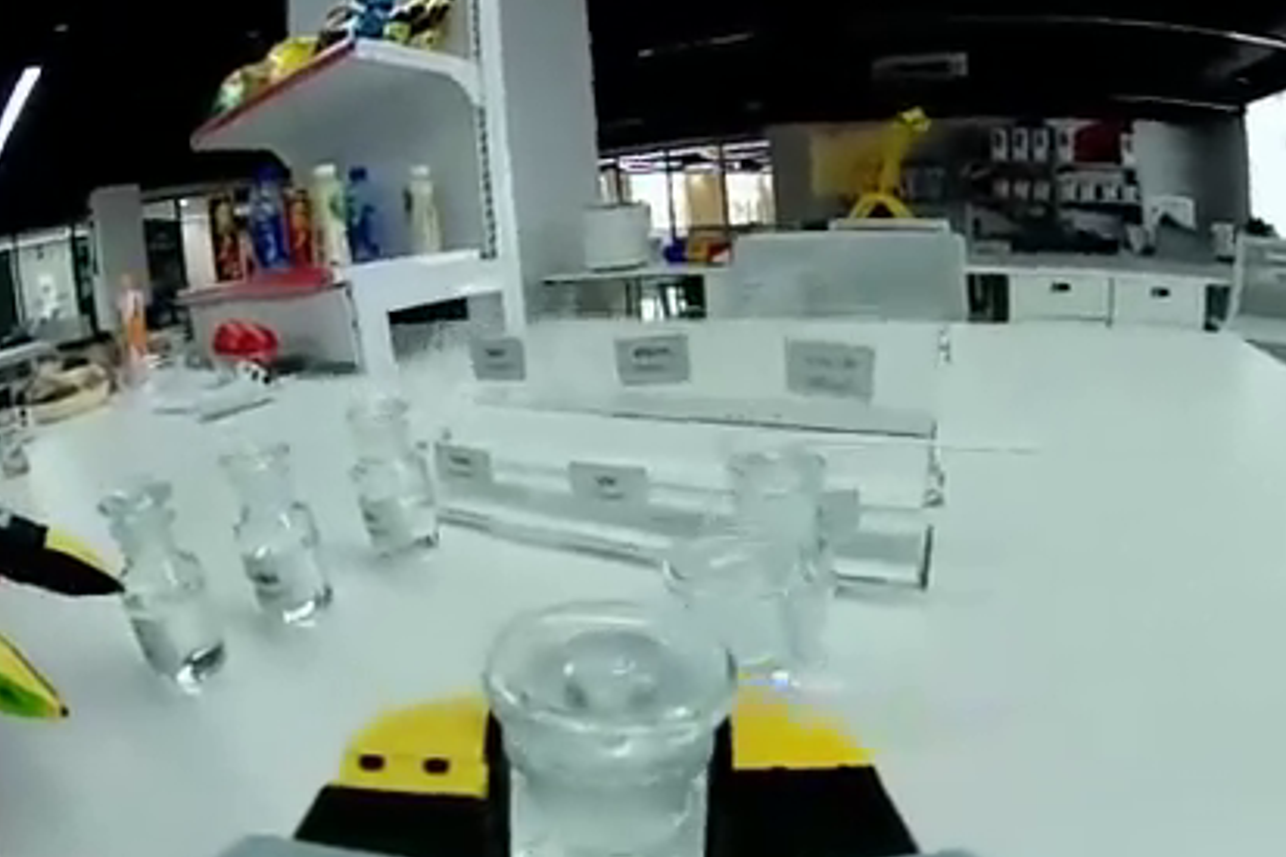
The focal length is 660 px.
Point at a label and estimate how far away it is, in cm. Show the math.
Location: (820, 366)
Edge pixels: (786, 365), (873, 374)
Size in pixels = sqrt((873 - 786)^2 + (374 - 365)^2) = 87 px
Actual size: about 4.8 cm
Distance = focal length * actual size / size in pixels = 660 * 4.8 / 87 = 36.4 cm
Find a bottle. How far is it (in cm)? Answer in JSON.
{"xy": [272, 528], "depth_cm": 29.5}
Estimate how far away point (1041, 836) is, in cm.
13.5
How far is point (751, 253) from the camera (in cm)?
119.3
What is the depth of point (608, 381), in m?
0.412
